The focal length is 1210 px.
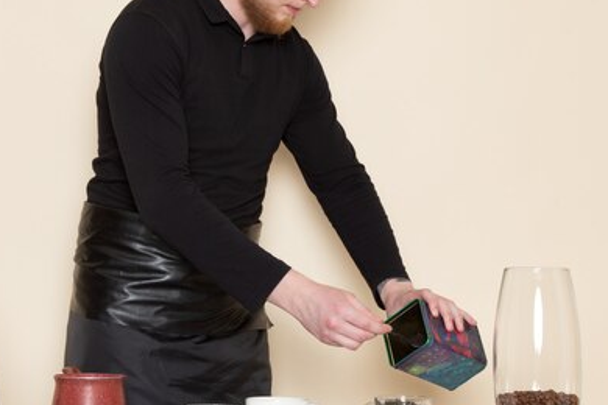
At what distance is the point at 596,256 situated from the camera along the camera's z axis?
2850mm

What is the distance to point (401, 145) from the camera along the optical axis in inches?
112

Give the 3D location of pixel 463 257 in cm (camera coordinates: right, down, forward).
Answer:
(37, 13, 284)

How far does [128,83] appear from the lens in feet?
7.13

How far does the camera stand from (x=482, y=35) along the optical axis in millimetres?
2862

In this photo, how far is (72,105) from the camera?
281 cm

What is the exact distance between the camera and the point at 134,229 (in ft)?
7.50

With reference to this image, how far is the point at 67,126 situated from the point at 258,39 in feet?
2.03

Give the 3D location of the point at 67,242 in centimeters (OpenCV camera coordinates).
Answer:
(-55, 9, 280)

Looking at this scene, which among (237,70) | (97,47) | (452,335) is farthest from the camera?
(97,47)

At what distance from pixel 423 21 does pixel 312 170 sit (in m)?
0.50

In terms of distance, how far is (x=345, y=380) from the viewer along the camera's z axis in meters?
2.84

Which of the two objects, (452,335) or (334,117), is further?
(334,117)

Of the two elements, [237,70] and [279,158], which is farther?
[279,158]

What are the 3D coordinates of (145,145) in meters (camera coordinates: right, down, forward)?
(-0.28, -0.10, 2.12)

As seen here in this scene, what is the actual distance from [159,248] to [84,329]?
8.4 inches

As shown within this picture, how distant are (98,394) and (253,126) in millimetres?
787

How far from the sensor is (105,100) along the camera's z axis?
2403 mm

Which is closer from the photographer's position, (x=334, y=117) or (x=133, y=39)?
(x=133, y=39)

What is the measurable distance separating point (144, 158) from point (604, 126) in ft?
4.08

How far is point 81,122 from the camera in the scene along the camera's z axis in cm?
281

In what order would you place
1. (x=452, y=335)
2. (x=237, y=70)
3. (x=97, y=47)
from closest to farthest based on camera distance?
(x=452, y=335), (x=237, y=70), (x=97, y=47)

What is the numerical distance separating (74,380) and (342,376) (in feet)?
3.78
